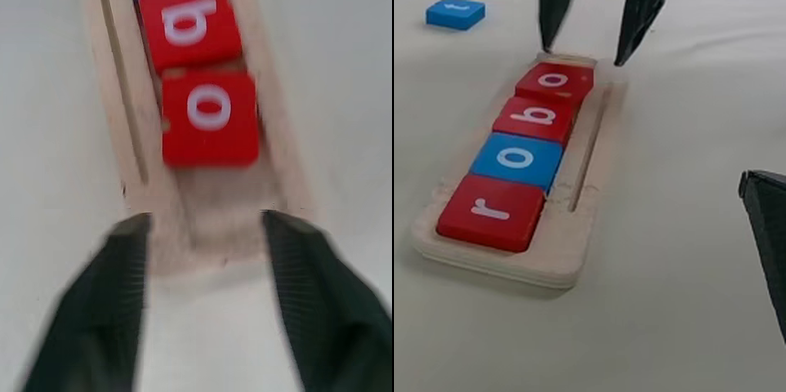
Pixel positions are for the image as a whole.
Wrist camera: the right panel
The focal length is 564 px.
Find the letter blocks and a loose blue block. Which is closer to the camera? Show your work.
Letter blocks: pixel (520, 158), depth ≈ 23.6 cm
Loose blue block: pixel (454, 12), depth ≈ 37.3 cm
Depths: 23.6 < 37.3
Closer: letter blocks
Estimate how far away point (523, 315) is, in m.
0.182
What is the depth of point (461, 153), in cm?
24.8
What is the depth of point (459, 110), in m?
0.282
